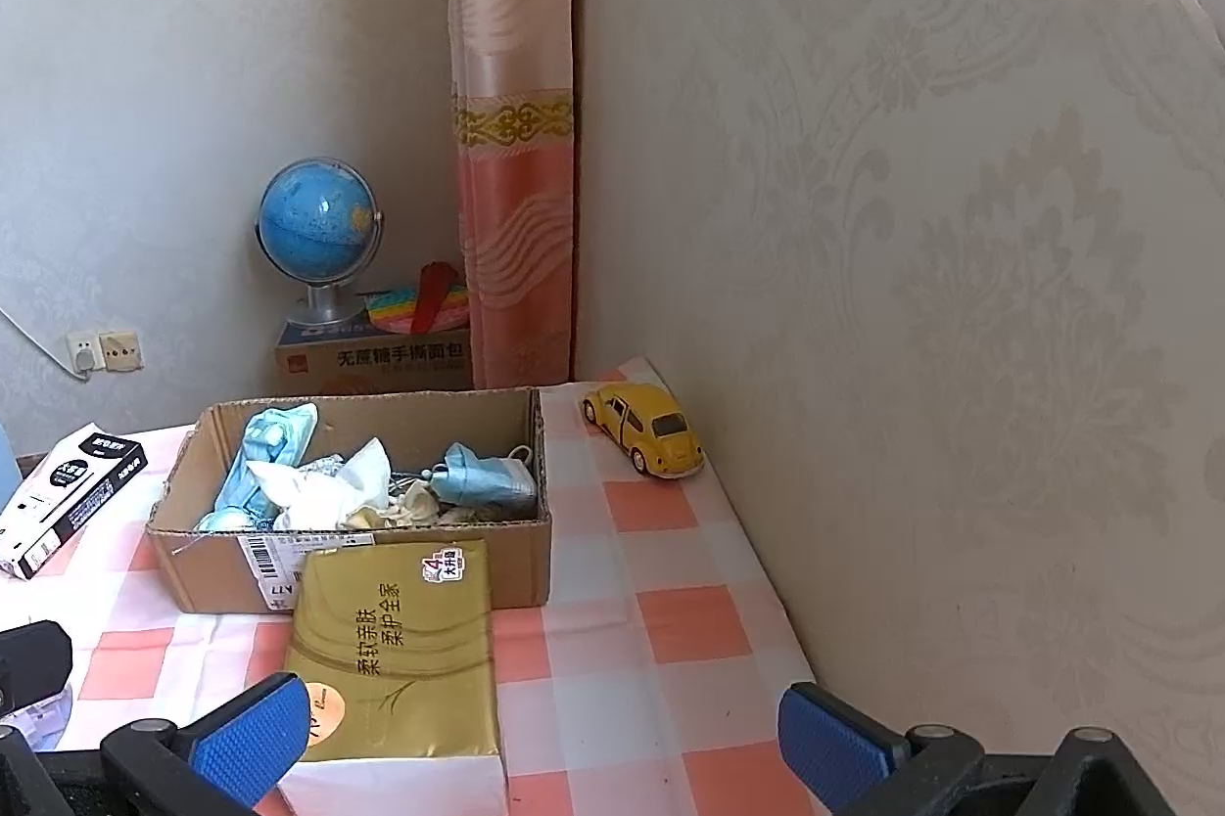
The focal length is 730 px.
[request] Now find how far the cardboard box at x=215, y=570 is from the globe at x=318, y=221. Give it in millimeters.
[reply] roughly 852 mm
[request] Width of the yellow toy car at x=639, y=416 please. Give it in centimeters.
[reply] roughly 5.2 cm
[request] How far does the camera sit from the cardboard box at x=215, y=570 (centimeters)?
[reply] roughly 38.0 cm
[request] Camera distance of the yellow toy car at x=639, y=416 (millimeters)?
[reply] roughly 513 mm
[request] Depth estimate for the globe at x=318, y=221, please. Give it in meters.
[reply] roughly 1.051 m
